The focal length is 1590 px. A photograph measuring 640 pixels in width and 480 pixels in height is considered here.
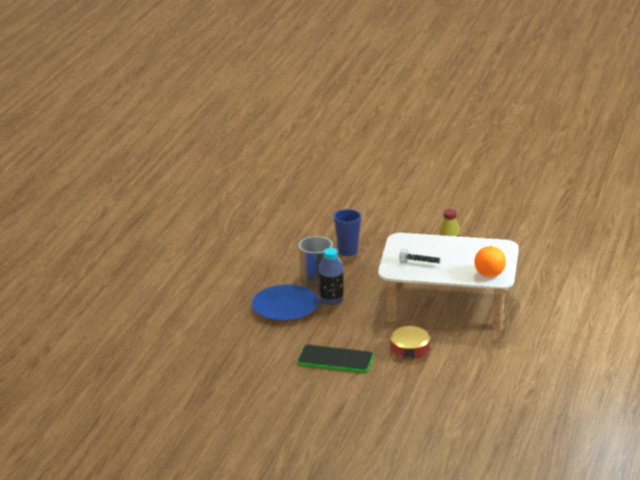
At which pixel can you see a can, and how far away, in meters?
[410,342], 3.395 meters

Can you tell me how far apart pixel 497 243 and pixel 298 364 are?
1.822 ft

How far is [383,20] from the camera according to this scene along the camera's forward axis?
509.7 centimetres

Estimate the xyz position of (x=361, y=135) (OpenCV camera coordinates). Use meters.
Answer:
(0.114, -0.287, 4.363)

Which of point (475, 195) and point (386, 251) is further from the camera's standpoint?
point (475, 195)

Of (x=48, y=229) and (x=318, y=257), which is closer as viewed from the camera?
(x=318, y=257)

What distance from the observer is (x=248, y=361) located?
340.7cm

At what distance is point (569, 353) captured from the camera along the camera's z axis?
11.183 feet

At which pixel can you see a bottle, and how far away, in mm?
[331, 278], 3564 mm

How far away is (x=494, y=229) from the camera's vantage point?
388.9 centimetres

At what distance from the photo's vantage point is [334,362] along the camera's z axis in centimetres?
338.2

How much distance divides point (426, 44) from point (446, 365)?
176.9cm

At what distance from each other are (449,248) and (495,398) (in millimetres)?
441

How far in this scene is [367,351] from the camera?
11.208 ft

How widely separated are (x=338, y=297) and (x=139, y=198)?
73.1 cm

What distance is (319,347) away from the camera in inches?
135.18

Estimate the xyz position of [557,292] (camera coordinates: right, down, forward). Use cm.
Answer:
(54.2, 12.0, 362.7)

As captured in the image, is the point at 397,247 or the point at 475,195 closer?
the point at 397,247

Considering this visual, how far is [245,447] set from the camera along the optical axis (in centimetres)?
314.2
